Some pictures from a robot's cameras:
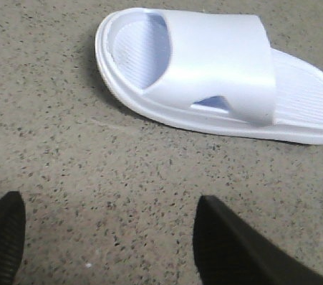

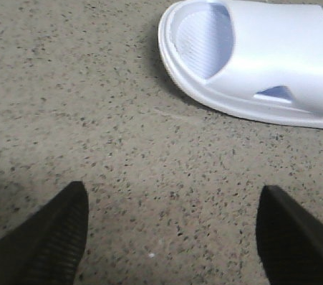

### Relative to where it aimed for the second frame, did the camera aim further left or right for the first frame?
Right.

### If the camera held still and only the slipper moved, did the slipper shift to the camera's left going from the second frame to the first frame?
Yes.

